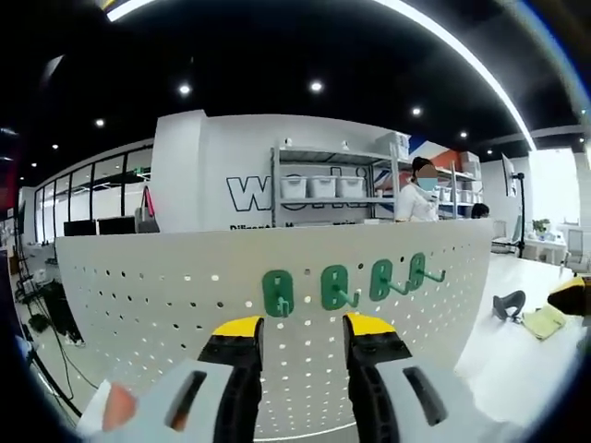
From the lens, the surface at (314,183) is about 2.07 m away.
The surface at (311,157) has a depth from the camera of 2.29 m.
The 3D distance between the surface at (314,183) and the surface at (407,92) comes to 2.10 m.
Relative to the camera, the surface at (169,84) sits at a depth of 1.70 m.
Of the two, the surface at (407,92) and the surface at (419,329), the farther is the surface at (407,92).
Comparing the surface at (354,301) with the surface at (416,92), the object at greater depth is the surface at (416,92).
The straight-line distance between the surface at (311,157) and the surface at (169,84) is 2.33 m.
